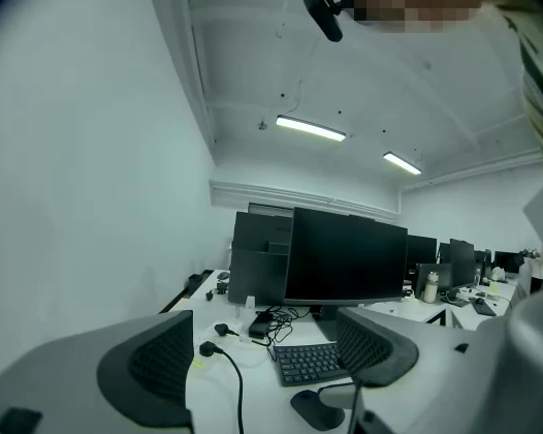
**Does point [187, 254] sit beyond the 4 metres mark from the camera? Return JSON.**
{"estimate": false}

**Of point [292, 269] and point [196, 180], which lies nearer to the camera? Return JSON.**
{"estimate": "point [292, 269]"}

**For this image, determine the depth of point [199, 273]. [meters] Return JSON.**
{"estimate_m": 2.9}

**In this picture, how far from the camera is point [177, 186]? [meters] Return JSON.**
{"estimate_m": 1.7}

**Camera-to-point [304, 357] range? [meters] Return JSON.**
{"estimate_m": 0.3}

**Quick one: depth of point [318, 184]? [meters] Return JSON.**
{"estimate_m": 3.8}

